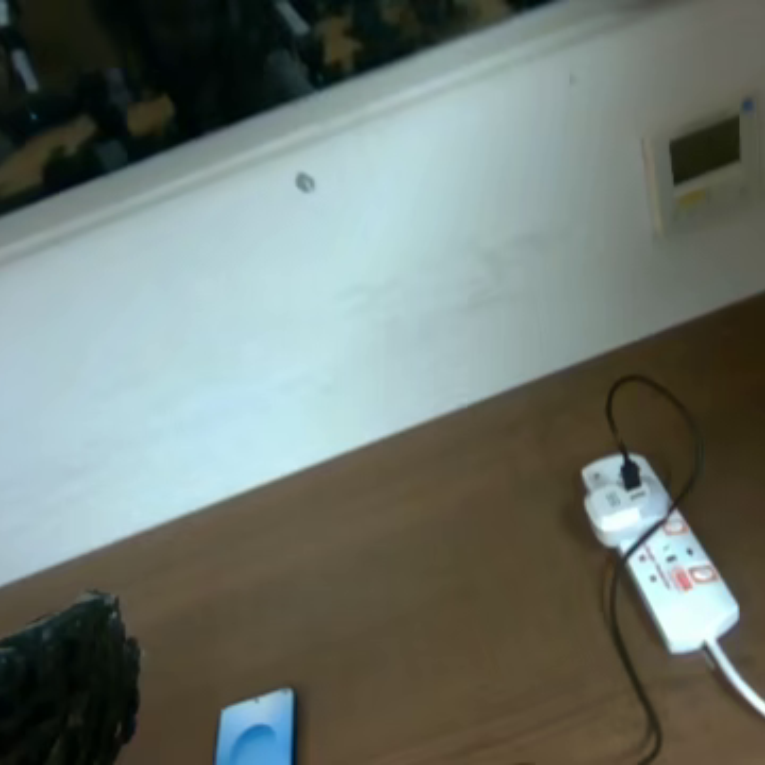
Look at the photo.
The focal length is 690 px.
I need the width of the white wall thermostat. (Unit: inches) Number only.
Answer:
5.1
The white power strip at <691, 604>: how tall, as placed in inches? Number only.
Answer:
2.3
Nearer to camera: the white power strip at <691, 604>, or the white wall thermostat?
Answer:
white power strip
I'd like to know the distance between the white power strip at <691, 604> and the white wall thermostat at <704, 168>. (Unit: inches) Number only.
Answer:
17.6
